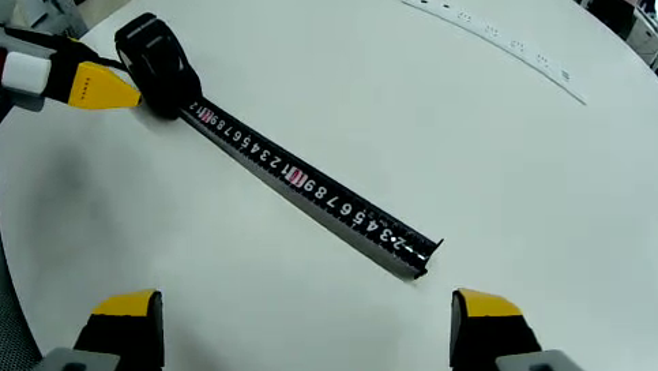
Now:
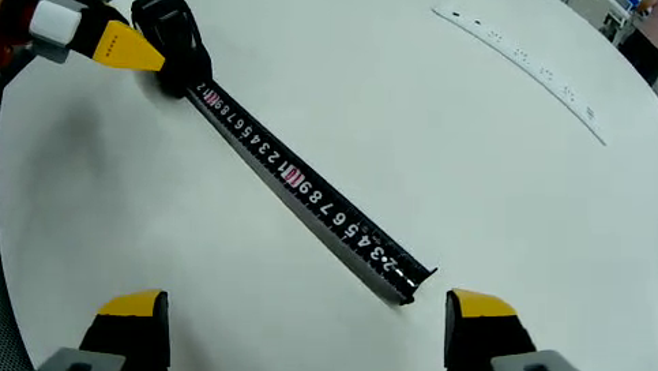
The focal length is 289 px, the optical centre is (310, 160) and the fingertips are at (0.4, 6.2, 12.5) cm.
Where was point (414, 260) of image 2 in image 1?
[421, 235]
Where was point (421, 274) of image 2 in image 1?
[429, 247]
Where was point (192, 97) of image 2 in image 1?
[187, 117]
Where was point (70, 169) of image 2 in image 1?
[71, 205]
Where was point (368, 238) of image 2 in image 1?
[375, 222]
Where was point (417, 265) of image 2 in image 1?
[424, 240]
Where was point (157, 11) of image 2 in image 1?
[142, 39]
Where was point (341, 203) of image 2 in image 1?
[345, 195]
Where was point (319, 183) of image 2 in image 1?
[322, 179]
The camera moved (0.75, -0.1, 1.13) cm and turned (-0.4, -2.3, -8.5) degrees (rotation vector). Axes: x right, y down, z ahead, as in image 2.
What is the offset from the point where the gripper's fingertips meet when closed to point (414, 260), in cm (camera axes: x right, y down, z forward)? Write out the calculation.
Same point in image 1: (421, 235)
Lens distortion: too large to triangulate
Depth by eye ≈ 15.1 cm
Right of the camera ≈ 5.9 cm
Down from the camera ≈ 5.7 cm
Offset = (right, down, depth) - fingertips = (5.9, 5.7, 15.1) - (0.4, 6.2, 12.5) = (5.5, -0.5, 2.6) cm
Between the fingers? no
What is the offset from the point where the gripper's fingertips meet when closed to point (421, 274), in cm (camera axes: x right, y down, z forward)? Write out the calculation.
Same point in image 1: (429, 247)
Lens distortion: noticeable, but triangulation still works here
Corrected for the turn = (429, 247) rotated by (0.4, 2.3, 8.5) degrees = (428, 264)
Disparity in y = 264 - 274 = -10 px
Pixels from centre = 264 - 160 = 104 px
Depth = (focal length · move down - pixels from centre · move ahead) / disparity = (289 · (-0.1) - 104 · 1.13) / (-10) = (-28.9 - 117.52) / (-10) = -146.42 / (-10) = 14.6 cm
Right of the camera ≈ 6.3 cm
Down from the camera ≈ 6.5 cm
Offset = (right, down, depth) - fingertips = (6.3, 6.5, 14.6) - (0.4, 6.2, 12.5) = (5.9, 0.3, 2.1) cm
Between the fingers? no
